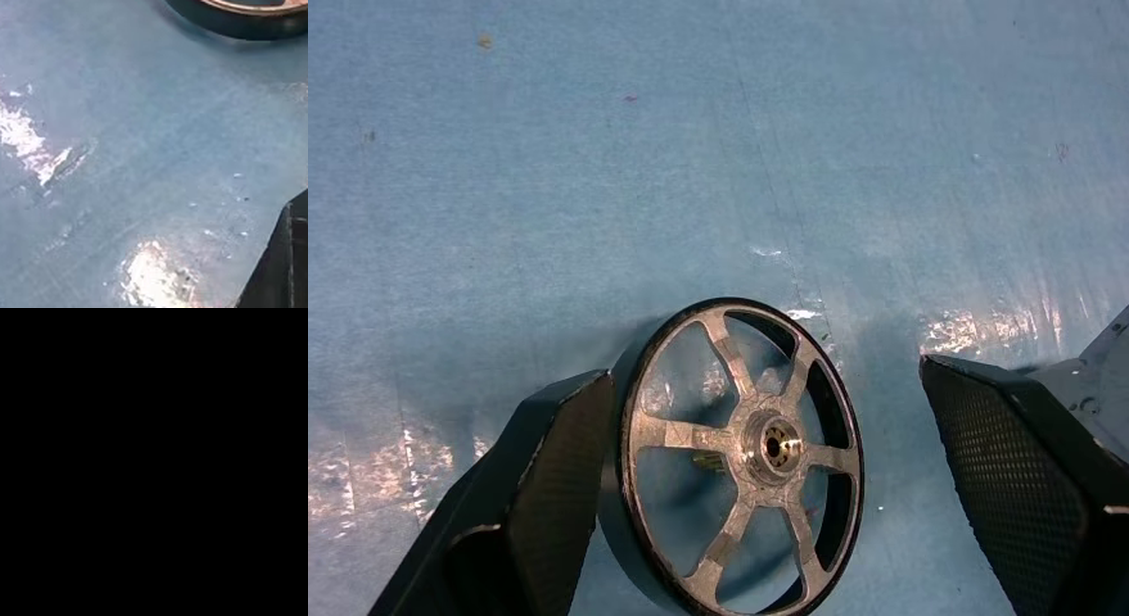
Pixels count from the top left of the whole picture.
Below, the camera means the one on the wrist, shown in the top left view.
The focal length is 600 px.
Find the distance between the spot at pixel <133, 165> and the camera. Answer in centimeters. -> 19.2
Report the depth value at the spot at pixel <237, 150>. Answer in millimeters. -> 188
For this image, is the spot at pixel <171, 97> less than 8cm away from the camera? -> no
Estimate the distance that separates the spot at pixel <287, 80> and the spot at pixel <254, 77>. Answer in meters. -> 0.012
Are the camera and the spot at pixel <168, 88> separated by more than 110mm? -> yes
